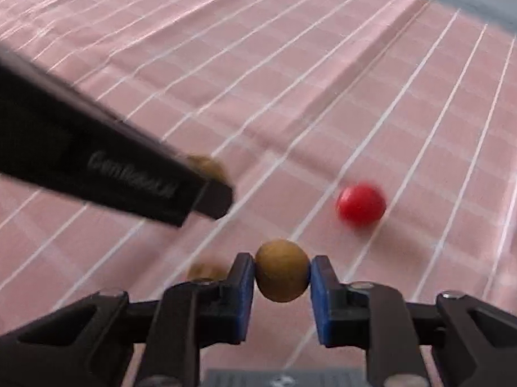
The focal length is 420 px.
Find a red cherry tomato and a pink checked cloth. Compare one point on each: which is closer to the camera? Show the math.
Red cherry tomato: at (360, 204), depth ~ 23.2 cm
Pink checked cloth: at (304, 72), depth ~ 34.2 cm
Compare the depths: 23.2 < 34.2
Closer: red cherry tomato
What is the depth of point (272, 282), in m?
0.13
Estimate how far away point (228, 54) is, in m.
0.35
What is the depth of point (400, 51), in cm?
37.8
